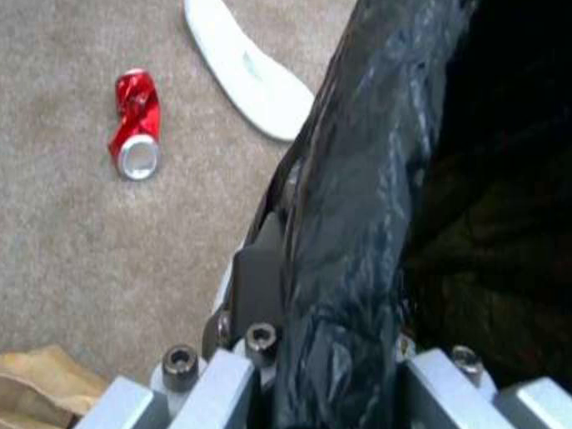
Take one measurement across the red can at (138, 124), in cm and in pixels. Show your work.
Physical span ~ 5.5 cm
Edges: (118, 124), (160, 126)
Apparent span = sqrt((160 - 118)**2 + (126 - 124)**2) = 42 px
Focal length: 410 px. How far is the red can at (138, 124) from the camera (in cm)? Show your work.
Depth = focal length * physical span / apparent span = 410 * 5.5 / 42 = 53.7 cm
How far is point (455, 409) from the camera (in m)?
0.077
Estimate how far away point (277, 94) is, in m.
0.616
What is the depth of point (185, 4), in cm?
65.6
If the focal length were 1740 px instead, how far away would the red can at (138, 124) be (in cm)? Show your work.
Depth = focal length * physical span / apparent span = 1740 * 5.5 / 42 = 227.9 cm
